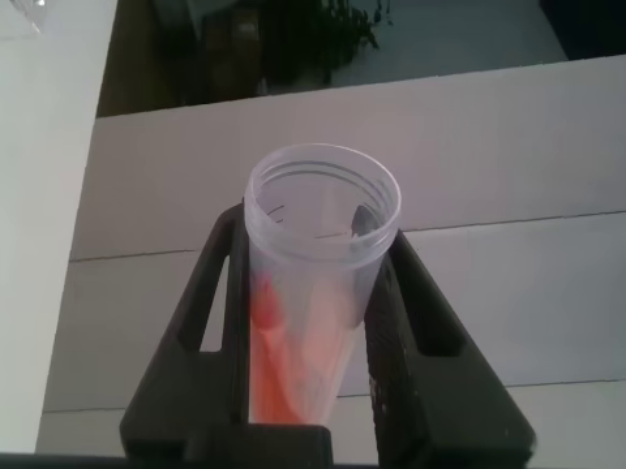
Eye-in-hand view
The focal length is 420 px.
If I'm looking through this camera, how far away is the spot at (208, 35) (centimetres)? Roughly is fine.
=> 295 centimetres
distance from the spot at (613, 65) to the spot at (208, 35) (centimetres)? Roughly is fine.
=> 254 centimetres
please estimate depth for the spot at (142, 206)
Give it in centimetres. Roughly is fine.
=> 112 centimetres
